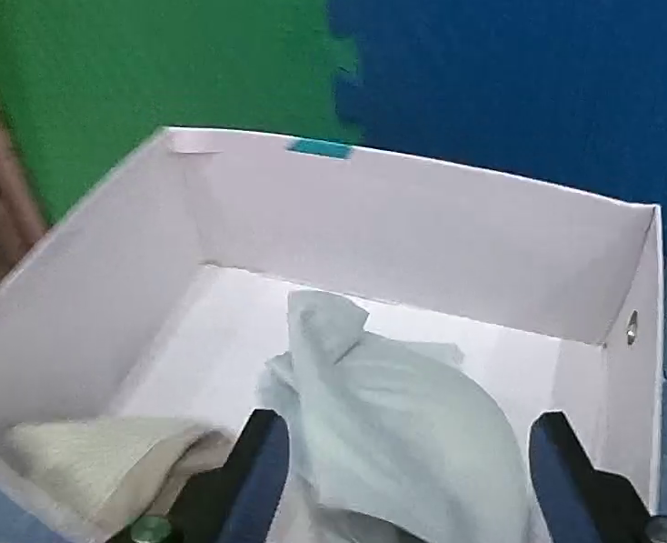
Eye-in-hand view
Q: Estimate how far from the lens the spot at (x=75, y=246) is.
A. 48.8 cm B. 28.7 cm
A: B
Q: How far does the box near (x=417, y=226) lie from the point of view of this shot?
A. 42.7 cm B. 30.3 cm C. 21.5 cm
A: B
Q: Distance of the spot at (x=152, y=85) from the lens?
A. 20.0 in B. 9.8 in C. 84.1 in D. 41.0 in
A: A
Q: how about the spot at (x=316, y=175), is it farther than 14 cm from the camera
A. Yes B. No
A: A
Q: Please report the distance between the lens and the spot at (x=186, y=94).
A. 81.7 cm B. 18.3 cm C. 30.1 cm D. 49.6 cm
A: D
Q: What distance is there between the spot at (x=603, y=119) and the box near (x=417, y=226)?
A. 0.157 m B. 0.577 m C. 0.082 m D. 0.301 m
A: A
